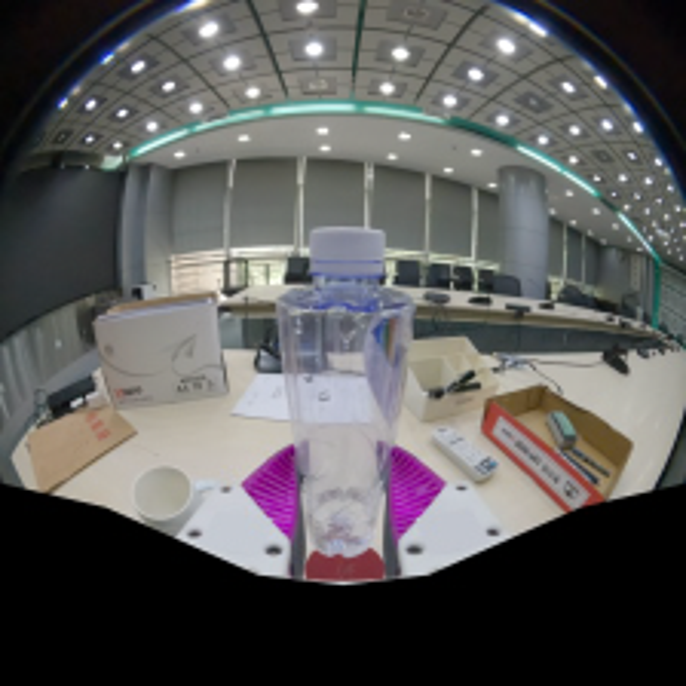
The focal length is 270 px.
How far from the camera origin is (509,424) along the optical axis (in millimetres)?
393

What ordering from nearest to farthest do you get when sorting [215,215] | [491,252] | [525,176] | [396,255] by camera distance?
[525,176]
[215,215]
[396,255]
[491,252]

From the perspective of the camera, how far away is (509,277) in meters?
3.097

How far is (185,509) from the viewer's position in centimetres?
18.1

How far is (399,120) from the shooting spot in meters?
2.663

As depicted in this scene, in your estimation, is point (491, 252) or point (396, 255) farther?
point (491, 252)

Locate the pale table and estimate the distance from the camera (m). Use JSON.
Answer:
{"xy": [231, 430], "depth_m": 0.459}

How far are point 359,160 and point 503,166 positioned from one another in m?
2.880

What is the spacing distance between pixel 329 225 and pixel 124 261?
390.9 cm

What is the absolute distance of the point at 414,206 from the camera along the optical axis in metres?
5.090

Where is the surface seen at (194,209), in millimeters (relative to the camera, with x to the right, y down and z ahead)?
(-2939, -2579, 4149)

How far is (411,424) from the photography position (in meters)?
0.507

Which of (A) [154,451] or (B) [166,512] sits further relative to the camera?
(A) [154,451]

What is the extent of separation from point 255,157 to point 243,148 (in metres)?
0.614

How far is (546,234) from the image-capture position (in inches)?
127.20

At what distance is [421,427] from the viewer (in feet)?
1.624

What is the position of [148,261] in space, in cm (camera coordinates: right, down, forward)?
(-334.9, -136.2, 348.6)

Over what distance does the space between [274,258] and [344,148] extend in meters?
2.512
